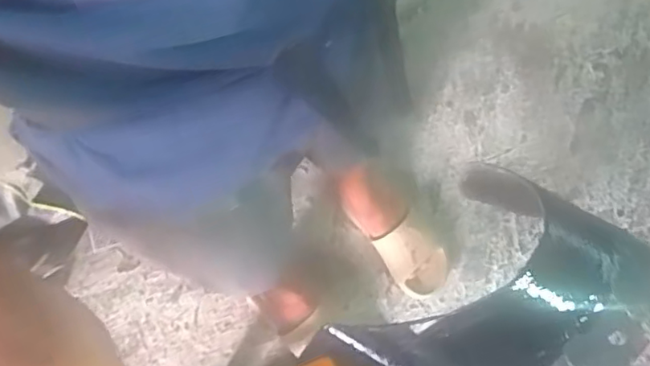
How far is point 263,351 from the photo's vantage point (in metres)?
1.158

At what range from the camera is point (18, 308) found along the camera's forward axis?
0.276 metres

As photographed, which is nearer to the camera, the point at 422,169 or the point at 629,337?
the point at 629,337

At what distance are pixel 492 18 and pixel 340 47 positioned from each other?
1.026m

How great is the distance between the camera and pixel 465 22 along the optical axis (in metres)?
1.407

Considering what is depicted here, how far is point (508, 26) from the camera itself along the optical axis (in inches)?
55.03

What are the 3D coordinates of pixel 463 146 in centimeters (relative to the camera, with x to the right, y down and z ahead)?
(31.4, -8.1, 128.7)

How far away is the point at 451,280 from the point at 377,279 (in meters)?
0.151

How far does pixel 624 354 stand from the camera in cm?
33.3

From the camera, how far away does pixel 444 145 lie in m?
1.292

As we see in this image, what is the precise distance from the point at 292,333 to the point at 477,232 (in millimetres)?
422

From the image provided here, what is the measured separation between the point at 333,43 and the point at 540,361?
0.962 feet

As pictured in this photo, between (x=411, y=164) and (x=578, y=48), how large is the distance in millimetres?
495

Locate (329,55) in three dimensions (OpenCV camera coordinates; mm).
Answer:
(7, -107, 498)

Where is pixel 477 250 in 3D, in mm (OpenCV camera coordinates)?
(320, 138, 1190)

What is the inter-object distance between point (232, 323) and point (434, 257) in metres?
0.413

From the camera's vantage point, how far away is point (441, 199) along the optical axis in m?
1.240

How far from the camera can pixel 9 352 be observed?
260 millimetres

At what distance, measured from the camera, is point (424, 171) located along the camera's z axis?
4.190ft

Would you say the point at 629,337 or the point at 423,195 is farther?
the point at 423,195
